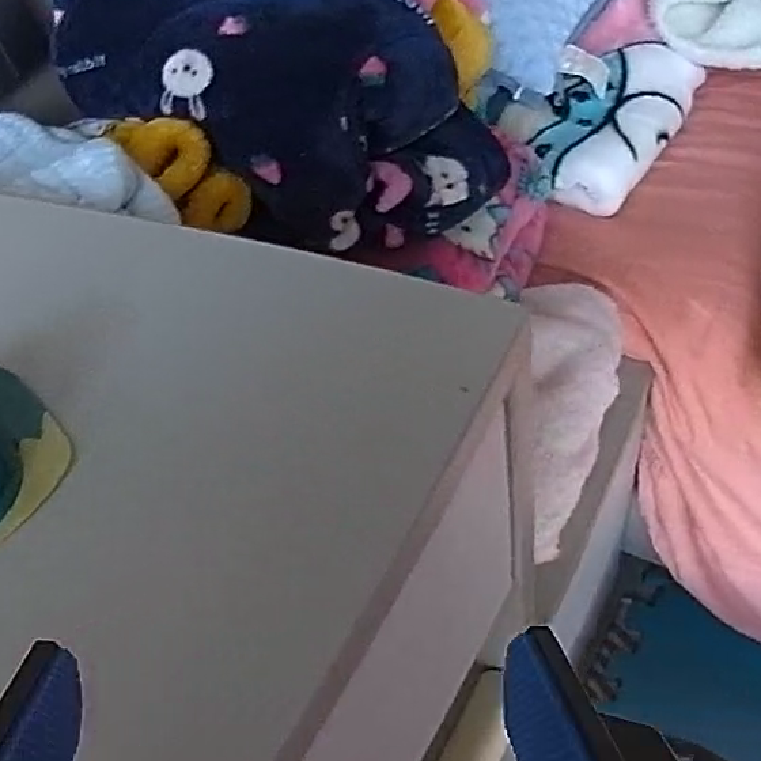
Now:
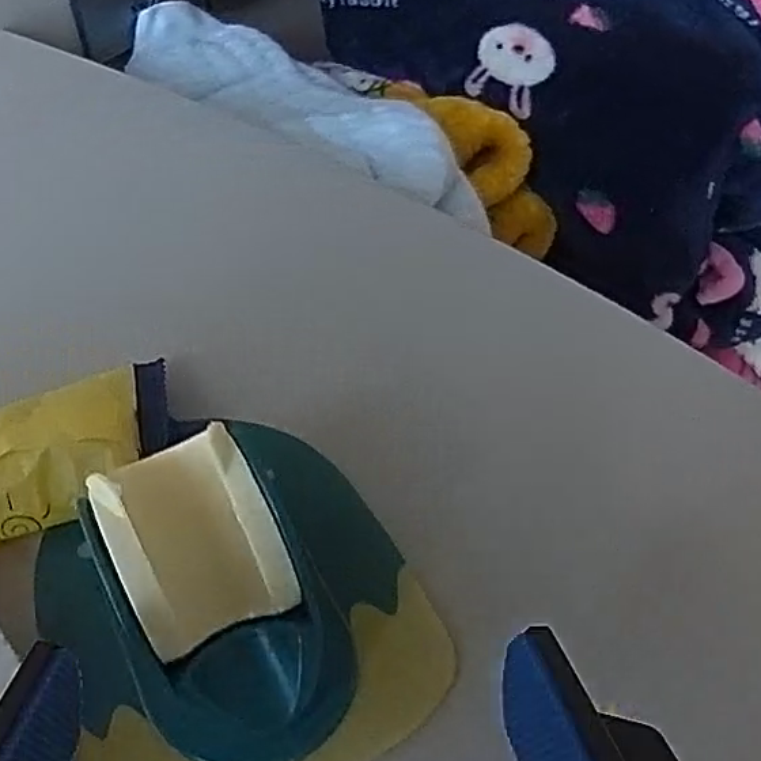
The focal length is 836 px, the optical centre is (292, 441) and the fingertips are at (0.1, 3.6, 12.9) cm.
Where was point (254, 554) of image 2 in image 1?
out of view
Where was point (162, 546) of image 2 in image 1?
out of view
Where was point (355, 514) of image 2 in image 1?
[25, 397]
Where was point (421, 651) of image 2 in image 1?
[54, 453]
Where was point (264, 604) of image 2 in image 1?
out of view
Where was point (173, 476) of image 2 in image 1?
out of view
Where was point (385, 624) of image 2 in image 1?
[36, 445]
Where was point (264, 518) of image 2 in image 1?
out of view
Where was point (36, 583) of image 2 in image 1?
out of view
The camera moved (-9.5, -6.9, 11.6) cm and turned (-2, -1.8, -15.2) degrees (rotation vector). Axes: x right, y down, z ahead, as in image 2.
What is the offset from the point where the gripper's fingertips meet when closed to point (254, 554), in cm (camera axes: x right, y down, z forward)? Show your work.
Same point in image 1: out of view, so can't triangulate
Estimated depth: about 13.9 cm
Right of the camera = (x - centre x) * depth / focal length = (254 - 292) * 13.9 / 836 = -0.6 cm
Down from the camera = (y - centre y) * depth / focal length = (554 - 441) * 13.9 / 836 = 1.9 cm
Offset = (right, down, depth) - fingertips = (-0.6, 1.9, 13.9) - (0.1, 3.6, 12.9) = (-0.7, -1.7, 1.0) cm
If I closed now, would that point be between the fingertips? maybe
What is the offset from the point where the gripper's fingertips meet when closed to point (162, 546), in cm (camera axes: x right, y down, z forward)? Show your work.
Same point in image 1: out of view, so can't triangulate
Estimated depth: about 13.6 cm
Right of the camera = (x - centre x) * depth / focal length = (162 - 292) * 13.6 / 836 = -2.1 cm
Down from the camera = (y - centre y) * depth / focal length = (546 - 441) * 13.6 / 836 = 1.7 cm
Offset = (right, down, depth) - fingertips = (-2.1, 1.7, 13.6) - (0.1, 3.6, 12.9) = (-2.2, -1.9, 0.7) cm
If I closed now, would that point be between the fingertips? maybe
